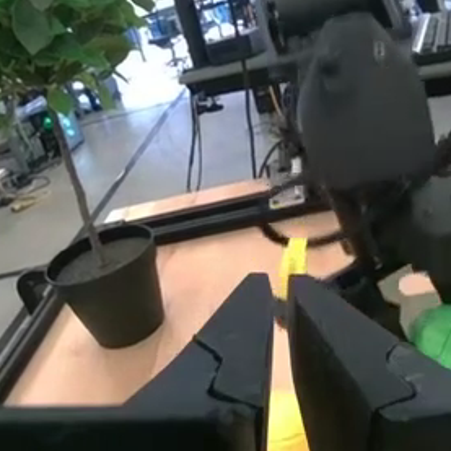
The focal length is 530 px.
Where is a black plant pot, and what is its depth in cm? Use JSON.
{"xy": [111, 292], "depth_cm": 51.9}
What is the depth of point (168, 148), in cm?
423.2
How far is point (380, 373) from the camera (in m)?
0.07
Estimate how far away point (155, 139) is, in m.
4.62
